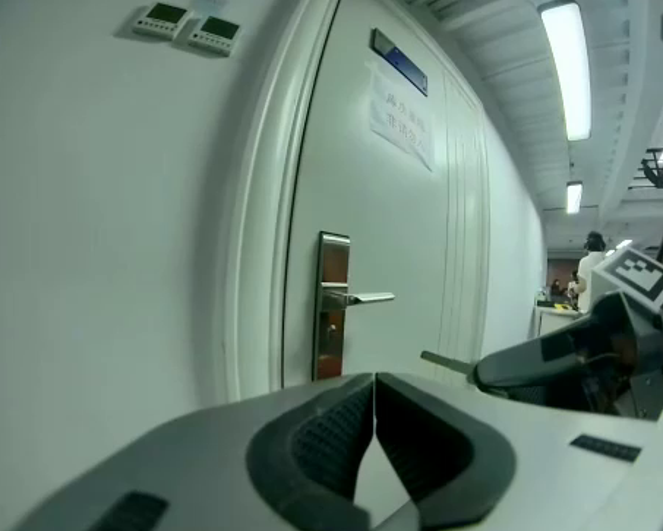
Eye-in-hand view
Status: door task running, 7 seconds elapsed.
Depth reading at the point at 426,208? I need it in millimetres. Tell me briefly.
It's roughly 630 millimetres from the lens.
Which is the more distant of the point at 207,299 and the lock plate at pixel 330,310? Tell me briefly.
The lock plate at pixel 330,310 is the farther one.
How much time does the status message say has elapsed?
The status message says 7 seconds have elapsed.
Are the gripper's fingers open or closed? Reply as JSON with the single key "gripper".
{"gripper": "closed"}
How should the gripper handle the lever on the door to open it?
Hold or hook the lever near its free end, turn it gently until the latch releases, and then move the door without forcing it.
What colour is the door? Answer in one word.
White
